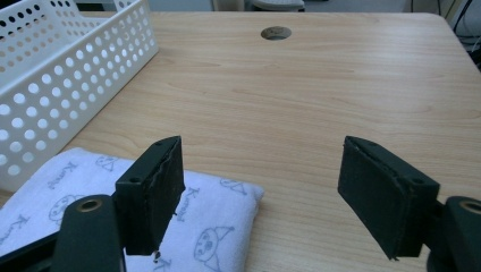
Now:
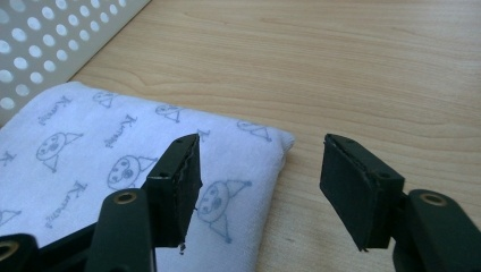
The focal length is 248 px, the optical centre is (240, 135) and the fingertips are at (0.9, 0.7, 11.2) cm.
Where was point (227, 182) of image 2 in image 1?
[216, 229]
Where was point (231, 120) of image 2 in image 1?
[215, 179]
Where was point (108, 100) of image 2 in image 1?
[109, 164]
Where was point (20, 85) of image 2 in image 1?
[27, 153]
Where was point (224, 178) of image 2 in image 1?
[213, 225]
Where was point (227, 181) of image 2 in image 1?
[215, 228]
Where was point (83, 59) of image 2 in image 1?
[80, 126]
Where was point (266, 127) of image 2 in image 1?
[242, 183]
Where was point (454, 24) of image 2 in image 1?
[373, 95]
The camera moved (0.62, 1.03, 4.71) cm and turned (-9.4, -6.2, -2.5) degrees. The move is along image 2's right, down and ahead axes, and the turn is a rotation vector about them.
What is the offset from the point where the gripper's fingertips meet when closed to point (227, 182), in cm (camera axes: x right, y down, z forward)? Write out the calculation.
In image 1: (216, 229)
Lens distortion: small
With the camera's turn undone = (216, 229) rotated by (9.4, 6.2, 2.5) degrees = (240, 184)
Disparity in x = 240 - 227 = 13 px
Pixels from centre = 240 - 240 = 0 px
Depth = (focal length * move right - pixels from centre * move ahead) / disparity = (248 * 0.62 - 0 * 4.71) / 13 = (153.76 - 0) / 13 = 153.76 / 13 = 11.8 cm
Right of the camera = (x - centre x) * depth / focal length = (227 - 240) * 11.8 / 248 = -0.6 cm
Down from the camera = (y - centre y) * depth / focal length = (182 - 135) * 11.8 / 248 = 2.2 cm
From the fingertips = (right, down, depth) - fingertips = (-0.6, 2.2, 11.8) - (0.9, 0.7, 11.2) = (-1.5, 1.5, 0.6) cm
Between the fingers? maybe
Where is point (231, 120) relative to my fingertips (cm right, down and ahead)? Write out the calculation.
In image 1: (215, 179)
Lens distortion: small
With the camera's turn undone = (215, 179) rotated by (9.4, 6.2, 2.5) degrees = (241, 137)
Disparity in y = 137 - 120 = 17 px
Pixels from centre = 137 - 135 = 2 px
Depth = (focal length * move down - pixels from centre * move ahead) / disparity = (248 * 1.03 - 2 * 4.71) / 17 = (255.44 - 9.42) / 17 = 246.02 / 17 = 14.5 cm
Right of the camera = (x - centre x) * depth / focal length = (231 - 240) * 14.5 / 248 = -0.5 cm
Down from the camera = (y - centre y) * depth / focal length = (120 - 135) * 14.5 / 248 = -0.9 cm
From the fingertips = (right, down, depth) - fingertips = (-0.5, -0.9, 14.5) - (0.9, 0.7, 11.2) = (-1.4, -1.6, 3.3) cm
Between the fingers? no
